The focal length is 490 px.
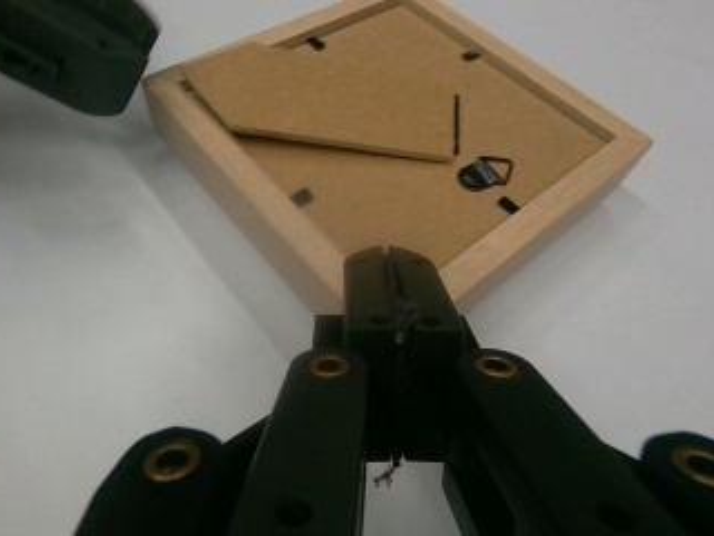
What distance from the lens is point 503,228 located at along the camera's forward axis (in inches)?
5.29

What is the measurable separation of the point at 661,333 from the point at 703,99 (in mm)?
137

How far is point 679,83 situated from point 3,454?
298 mm

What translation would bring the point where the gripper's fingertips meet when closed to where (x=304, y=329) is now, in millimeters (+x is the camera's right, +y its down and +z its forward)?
(-20, 10, 32)

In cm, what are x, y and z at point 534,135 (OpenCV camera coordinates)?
(5.8, -4.4, 16.2)

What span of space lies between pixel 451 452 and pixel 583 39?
0.24 meters

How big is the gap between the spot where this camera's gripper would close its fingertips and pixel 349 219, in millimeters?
32

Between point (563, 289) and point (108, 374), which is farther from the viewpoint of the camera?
point (563, 289)

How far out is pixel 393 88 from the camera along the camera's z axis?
16.1cm

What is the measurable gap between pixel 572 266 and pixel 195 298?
0.12 m

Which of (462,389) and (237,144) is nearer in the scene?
(462,389)

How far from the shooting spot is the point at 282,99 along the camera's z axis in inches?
5.88

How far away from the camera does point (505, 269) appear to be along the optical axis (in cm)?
13.8

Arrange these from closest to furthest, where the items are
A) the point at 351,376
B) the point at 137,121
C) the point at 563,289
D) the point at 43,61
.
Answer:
the point at 351,376 → the point at 43,61 → the point at 563,289 → the point at 137,121

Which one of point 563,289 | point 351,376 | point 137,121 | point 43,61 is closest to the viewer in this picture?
point 351,376

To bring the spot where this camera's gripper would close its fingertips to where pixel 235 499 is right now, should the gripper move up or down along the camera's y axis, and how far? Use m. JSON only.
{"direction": "down", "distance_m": 0.020}

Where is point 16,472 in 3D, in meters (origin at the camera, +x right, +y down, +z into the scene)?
(-0.084, 0.050, 0.115)

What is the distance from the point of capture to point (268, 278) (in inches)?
6.01

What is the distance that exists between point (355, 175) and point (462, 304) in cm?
5.0

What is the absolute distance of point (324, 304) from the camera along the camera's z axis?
4.88 inches

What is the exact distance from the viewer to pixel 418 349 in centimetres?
7.3

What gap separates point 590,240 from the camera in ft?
0.57

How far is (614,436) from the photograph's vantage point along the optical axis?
0.14 meters

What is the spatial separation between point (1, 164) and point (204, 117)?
3.27 inches

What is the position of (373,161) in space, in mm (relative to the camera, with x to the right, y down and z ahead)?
(5, -32, 148)

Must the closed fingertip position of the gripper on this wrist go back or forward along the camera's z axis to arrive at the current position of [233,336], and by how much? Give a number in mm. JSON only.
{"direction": "forward", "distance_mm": 28}

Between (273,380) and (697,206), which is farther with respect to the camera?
(697,206)
